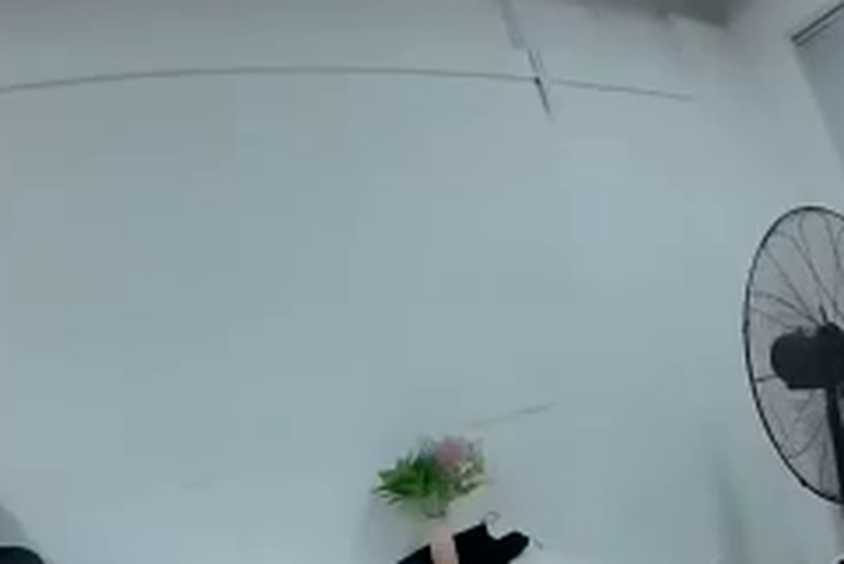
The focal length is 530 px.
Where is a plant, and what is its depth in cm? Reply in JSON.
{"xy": [439, 471], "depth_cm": 113.5}
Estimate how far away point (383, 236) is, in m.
1.371
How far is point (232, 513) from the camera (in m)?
1.096
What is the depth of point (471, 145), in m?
1.534
